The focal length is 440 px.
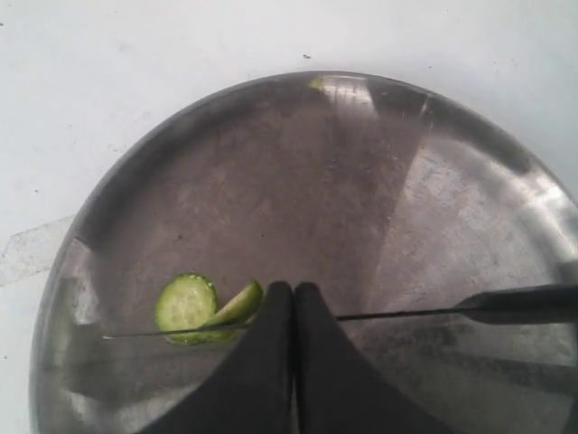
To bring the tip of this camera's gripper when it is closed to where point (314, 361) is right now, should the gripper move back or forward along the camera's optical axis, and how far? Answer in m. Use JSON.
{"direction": "back", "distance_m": 0.040}

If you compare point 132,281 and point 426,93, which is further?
point 426,93

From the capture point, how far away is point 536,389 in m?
0.199

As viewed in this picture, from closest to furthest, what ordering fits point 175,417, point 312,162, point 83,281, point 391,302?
point 175,417
point 83,281
point 391,302
point 312,162

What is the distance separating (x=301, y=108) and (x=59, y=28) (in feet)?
0.440

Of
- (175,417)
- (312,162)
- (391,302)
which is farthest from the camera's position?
(312,162)

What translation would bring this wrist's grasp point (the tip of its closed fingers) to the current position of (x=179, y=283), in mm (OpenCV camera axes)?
(-47, 4, 67)

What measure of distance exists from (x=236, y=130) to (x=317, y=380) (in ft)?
0.543

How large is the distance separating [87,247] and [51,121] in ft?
0.229

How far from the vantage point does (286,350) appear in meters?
0.086

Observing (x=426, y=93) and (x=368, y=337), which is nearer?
(x=368, y=337)

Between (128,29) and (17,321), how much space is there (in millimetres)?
156

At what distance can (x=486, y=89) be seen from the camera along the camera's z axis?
268 millimetres

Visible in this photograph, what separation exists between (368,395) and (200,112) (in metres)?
0.172

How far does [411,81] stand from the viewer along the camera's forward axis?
261 mm

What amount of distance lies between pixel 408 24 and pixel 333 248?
0.158 m

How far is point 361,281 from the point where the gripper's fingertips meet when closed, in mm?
93

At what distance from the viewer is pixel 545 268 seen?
0.224 meters

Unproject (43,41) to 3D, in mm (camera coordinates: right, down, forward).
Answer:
(-126, -80, 232)

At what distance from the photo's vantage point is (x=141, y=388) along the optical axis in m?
0.173

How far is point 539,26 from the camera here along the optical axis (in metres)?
0.299

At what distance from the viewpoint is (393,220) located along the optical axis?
0.222 metres

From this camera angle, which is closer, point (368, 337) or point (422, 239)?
point (368, 337)

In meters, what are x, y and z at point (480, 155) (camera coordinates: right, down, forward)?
(0.103, -0.022, 0.239)

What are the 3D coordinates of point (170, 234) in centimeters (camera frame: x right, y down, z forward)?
(-5.3, 1.7, 20.0)

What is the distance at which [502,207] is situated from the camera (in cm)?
23.4

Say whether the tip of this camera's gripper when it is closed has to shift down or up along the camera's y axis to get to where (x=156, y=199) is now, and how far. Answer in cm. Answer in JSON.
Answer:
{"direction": "up", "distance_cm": 3.1}
